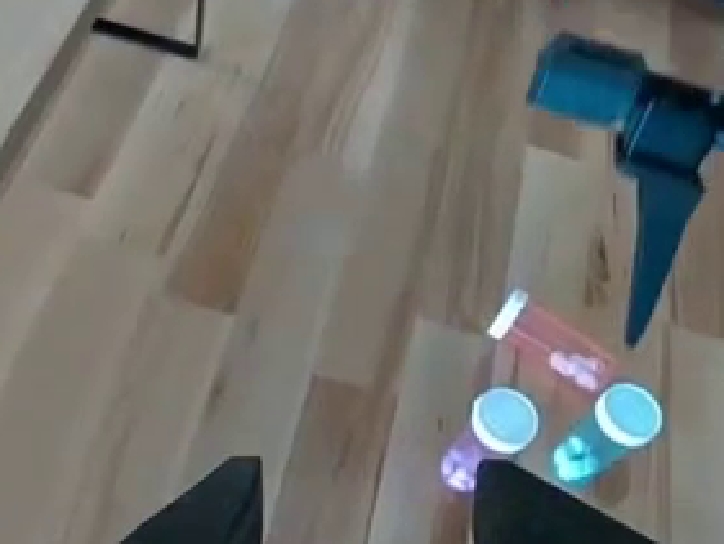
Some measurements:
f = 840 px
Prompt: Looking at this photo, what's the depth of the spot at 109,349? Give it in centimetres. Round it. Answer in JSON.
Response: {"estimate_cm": 39}

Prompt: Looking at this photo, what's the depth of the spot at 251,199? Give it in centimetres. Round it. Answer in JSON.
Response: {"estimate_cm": 45}

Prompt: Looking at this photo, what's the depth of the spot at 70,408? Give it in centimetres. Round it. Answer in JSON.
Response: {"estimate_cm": 37}

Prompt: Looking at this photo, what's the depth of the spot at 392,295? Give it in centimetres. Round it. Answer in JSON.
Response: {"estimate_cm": 44}

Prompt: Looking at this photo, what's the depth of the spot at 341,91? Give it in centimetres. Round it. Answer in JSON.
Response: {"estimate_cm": 51}

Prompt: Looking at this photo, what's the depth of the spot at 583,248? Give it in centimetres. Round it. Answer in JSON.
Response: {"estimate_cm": 48}

